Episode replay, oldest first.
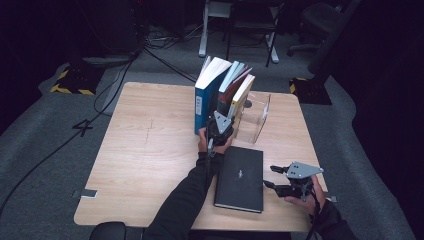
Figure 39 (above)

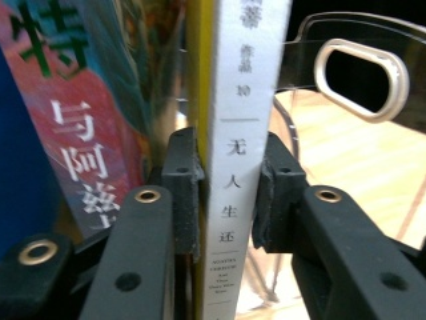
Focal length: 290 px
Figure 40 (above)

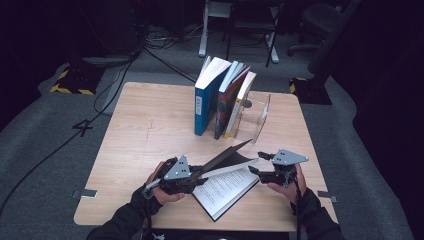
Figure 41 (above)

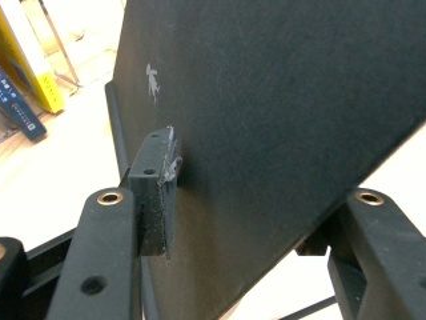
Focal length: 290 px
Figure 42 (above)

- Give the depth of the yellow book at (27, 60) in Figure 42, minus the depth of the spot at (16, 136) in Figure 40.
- 10.8 cm.
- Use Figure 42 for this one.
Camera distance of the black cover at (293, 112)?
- 6.1 cm.
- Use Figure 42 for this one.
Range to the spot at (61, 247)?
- 6.9 cm.
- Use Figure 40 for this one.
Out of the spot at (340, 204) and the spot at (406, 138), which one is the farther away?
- The spot at (406, 138).
